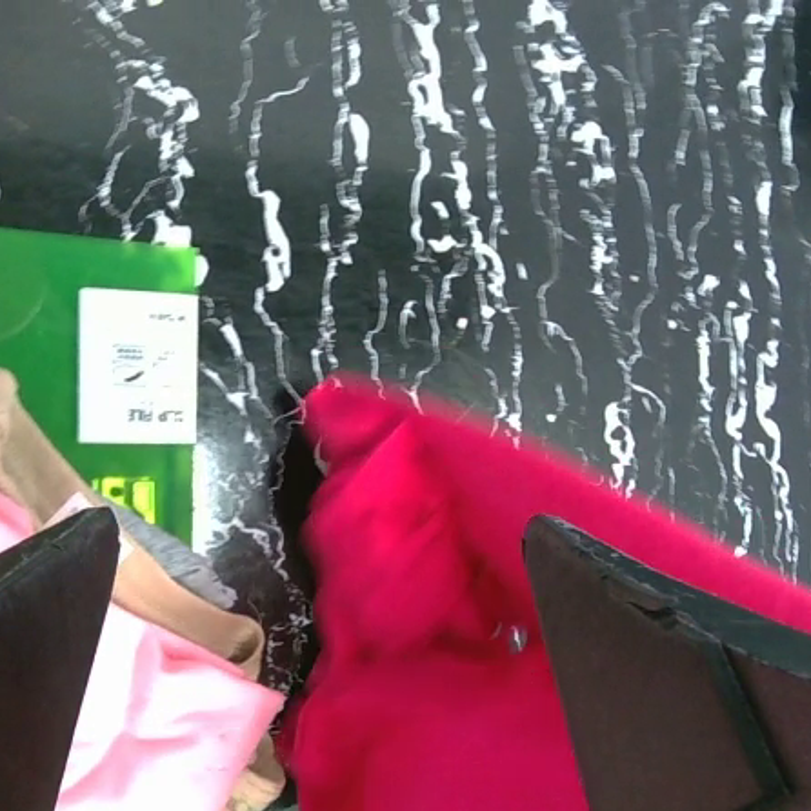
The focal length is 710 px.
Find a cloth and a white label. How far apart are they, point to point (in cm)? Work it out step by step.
Cloth: pixel (442, 622), depth ~ 31.2 cm
White label: pixel (139, 335), depth ~ 32.8 cm
Offset across the image ~ 18.9 cm
Depth offset = 32.8 - 31.2 = 1.6 cm
Straight-line distance = sqrt(offset across the image**2 + depth offset**2) = sqrt(18.9**2 + 1.6**2) = 19.0 cm
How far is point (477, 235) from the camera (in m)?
0.433
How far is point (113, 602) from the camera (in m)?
0.277
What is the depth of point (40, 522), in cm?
27.1
